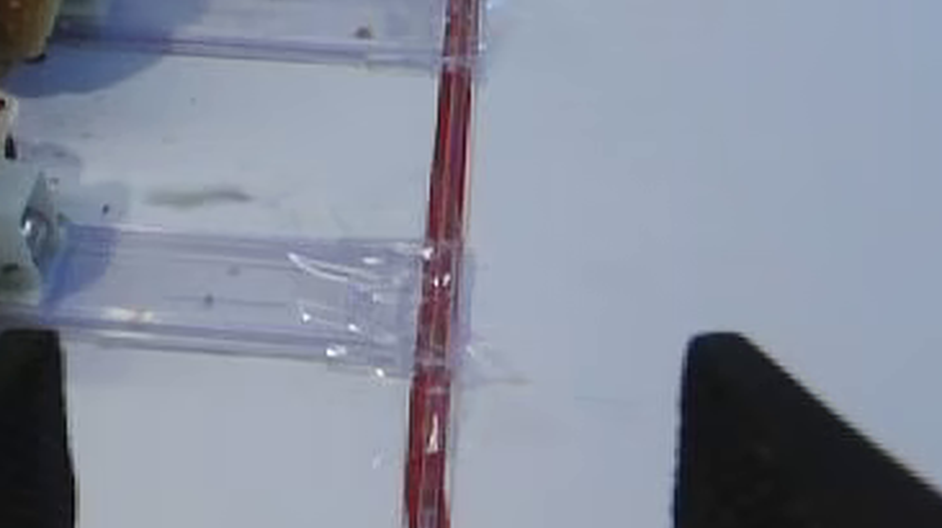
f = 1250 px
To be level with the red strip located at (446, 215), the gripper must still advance twenty-four centimetres.
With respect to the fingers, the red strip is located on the right.
